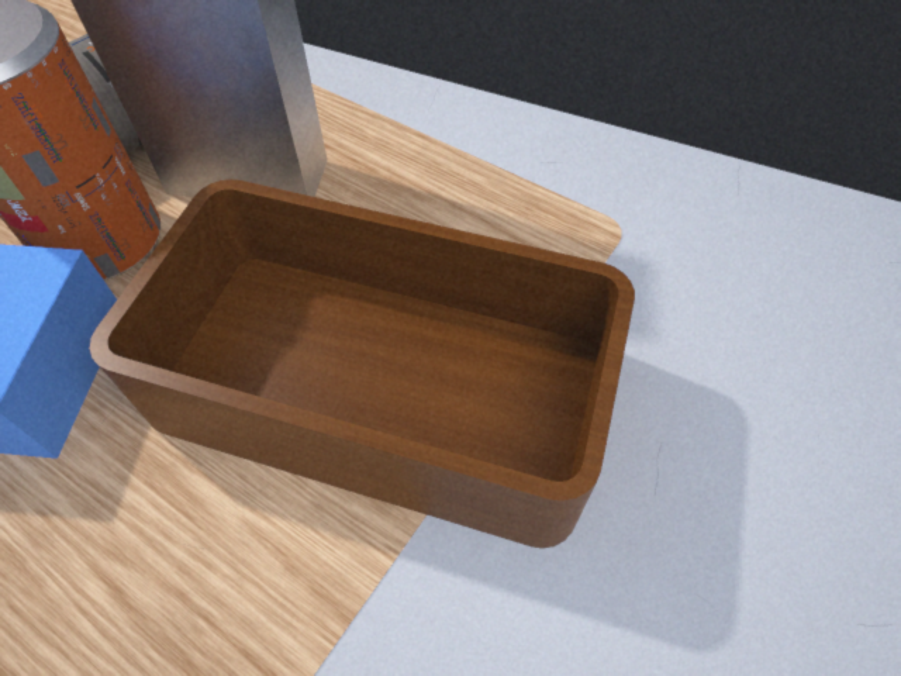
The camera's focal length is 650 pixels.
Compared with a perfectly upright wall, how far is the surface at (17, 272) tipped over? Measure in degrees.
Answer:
90
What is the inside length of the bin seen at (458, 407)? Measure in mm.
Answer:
190
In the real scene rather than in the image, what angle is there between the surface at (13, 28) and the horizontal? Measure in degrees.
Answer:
0
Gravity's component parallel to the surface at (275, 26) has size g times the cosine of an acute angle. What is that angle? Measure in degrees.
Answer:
0
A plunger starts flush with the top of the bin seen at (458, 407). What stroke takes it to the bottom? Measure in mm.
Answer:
50
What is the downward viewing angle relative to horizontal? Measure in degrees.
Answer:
56
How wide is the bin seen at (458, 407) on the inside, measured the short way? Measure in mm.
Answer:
96
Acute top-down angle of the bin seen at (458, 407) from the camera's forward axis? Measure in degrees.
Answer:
72
